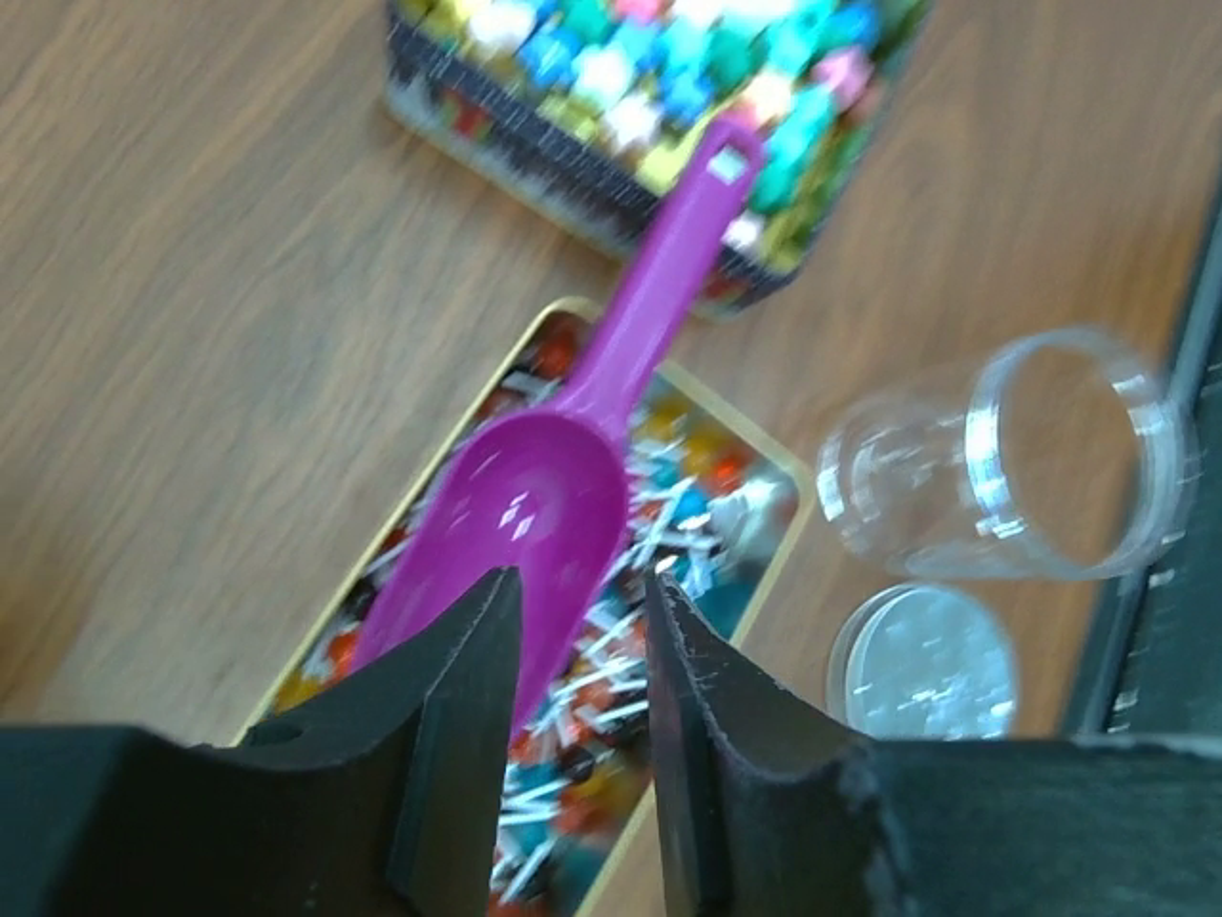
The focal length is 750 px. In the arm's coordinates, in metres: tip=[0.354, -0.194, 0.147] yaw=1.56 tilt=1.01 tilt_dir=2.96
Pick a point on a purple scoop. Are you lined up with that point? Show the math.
Purple scoop: pixel (531, 497)
Going straight down, the gripper lands at: (504, 580)
Offset right in the picture ≈ 0.003 m
Offset up in the picture ≈ 0.027 m
Picture right, in the arm's axes = (cos(yaw), sin(yaw)) = (cos(1.56), sin(1.56)) = (0.011, 1.000)
Picture up, in the arm's axes = (-sin(yaw), cos(yaw)) = (-1.000, 0.011)
Move = offset right * picture right + offset up * picture up = 0.003 * (0.011, 1.000) + 0.027 * (-1.000, 0.011) = (-0.027, 0.003) m
Goal = tip + move = (0.354, -0.194) + (-0.027, 0.003) = (0.327, -0.191) m
Distance to move = sqrt((-0.027)^2 + 0.003^2) = 0.027 m
Lined up (within 0.02 m)? 0.027 >= 0.02, so no
